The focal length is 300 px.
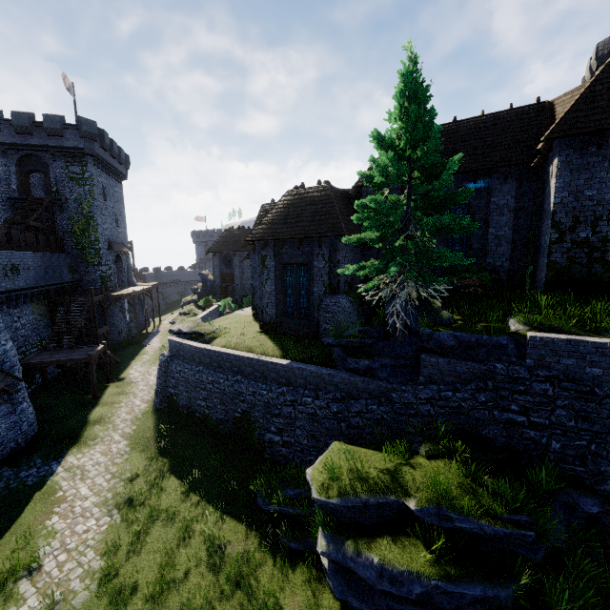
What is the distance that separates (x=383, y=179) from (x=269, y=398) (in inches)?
404

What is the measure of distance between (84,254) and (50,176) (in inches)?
307

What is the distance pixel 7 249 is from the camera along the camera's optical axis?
21922mm

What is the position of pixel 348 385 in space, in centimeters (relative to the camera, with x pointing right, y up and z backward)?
(176, -327, -1238)

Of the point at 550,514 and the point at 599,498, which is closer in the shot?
the point at 550,514

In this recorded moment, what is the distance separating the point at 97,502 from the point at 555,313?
18391 mm

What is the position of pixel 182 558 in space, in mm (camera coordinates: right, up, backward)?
(-4019, -8303, -10008)

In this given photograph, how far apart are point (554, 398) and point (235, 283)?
1452 inches

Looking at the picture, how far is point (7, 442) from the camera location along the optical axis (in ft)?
50.3

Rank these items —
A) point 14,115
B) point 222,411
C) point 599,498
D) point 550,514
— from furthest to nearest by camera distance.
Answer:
1. point 14,115
2. point 222,411
3. point 599,498
4. point 550,514

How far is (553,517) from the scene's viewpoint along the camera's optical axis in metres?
7.62

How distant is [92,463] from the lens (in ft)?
48.4

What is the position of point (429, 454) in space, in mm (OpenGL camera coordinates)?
(3715, -4455, -9109)

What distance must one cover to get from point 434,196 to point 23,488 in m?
20.3

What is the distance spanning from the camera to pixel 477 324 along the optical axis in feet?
36.3

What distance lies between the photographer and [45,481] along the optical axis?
1354cm

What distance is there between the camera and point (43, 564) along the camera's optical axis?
9.86 meters

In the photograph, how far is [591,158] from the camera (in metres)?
11.1

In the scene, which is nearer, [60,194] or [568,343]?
[568,343]

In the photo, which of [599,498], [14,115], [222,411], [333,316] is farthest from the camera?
[14,115]

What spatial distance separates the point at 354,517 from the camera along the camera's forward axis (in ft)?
26.2

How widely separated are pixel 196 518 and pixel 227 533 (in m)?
1.49
